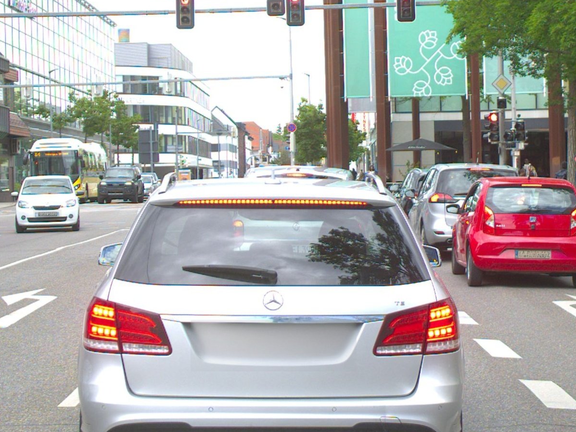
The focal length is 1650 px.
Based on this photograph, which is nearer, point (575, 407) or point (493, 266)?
point (575, 407)

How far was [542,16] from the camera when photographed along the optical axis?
34.4 m

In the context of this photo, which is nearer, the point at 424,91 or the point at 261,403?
the point at 261,403

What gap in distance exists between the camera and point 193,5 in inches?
1801

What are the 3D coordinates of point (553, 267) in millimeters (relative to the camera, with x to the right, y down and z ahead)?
(3445, 661, 21366)

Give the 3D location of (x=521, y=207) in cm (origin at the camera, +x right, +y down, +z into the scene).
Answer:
(305, -11, 2152)

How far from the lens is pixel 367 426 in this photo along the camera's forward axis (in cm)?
696

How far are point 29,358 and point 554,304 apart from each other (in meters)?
7.69

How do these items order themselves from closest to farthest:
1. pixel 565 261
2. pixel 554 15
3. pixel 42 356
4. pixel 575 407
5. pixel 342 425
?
pixel 342 425
pixel 575 407
pixel 42 356
pixel 565 261
pixel 554 15

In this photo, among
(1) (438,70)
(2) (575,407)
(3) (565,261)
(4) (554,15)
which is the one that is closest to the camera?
(2) (575,407)

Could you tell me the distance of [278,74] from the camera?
76.2m

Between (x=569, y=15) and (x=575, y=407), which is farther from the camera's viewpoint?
(x=569, y=15)

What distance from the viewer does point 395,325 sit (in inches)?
277

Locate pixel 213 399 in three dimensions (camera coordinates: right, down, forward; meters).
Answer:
(-0.32, 0.78, 7.03)

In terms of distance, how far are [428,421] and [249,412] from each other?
2.48 ft

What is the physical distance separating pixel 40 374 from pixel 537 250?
10522 millimetres

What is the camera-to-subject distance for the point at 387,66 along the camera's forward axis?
2985 inches

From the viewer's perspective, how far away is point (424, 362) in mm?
7328

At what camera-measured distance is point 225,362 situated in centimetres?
700

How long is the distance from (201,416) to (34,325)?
9285 mm

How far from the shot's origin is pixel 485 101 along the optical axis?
249 feet

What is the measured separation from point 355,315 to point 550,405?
13.0 feet

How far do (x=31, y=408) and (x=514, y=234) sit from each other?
11923mm
